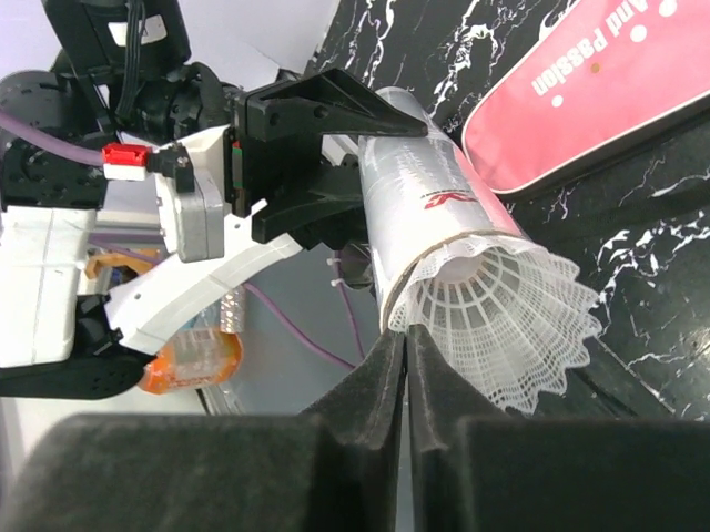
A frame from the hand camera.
Robot self-check: advance 3 centimeters in gripper direction; still short of the white shuttlecock at <494, 294>? Answer yes or no. -> yes
State whether the white shuttlecock at <494, 294> appears left or right of the gripper. Use a full sentence. -> Relative to the end effector, the white shuttlecock at <494, 294> falls on the right.
